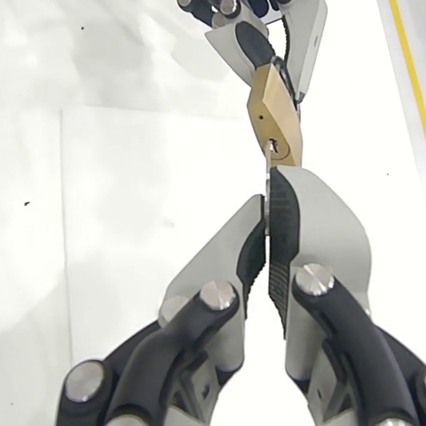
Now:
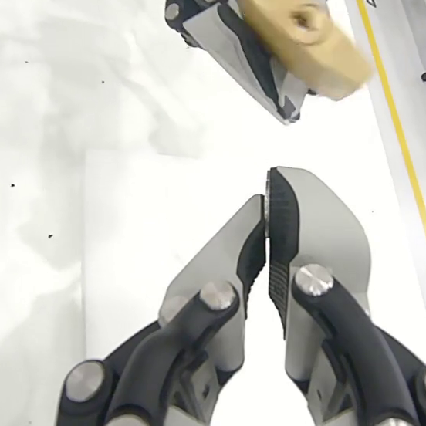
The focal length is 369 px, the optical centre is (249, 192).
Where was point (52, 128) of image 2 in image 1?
[30, 86]
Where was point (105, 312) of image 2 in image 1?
[95, 286]
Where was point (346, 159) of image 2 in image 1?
[360, 118]
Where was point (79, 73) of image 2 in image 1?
[60, 23]
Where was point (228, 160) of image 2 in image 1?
[229, 120]
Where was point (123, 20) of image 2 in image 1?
out of view
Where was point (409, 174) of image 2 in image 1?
[425, 134]
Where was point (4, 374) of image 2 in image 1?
out of view
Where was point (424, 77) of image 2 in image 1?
out of view
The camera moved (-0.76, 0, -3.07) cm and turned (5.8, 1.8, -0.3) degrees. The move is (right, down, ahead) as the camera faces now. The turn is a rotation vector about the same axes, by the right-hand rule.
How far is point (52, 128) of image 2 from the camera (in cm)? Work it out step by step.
In image 1: (30, 86)
Lens distortion: too large to triangulate
Depth by eye ≈ 29.2 cm
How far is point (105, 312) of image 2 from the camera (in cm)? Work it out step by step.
In image 1: (95, 286)
Lens distortion: too large to triangulate
Depth by eye ≈ 27.7 cm
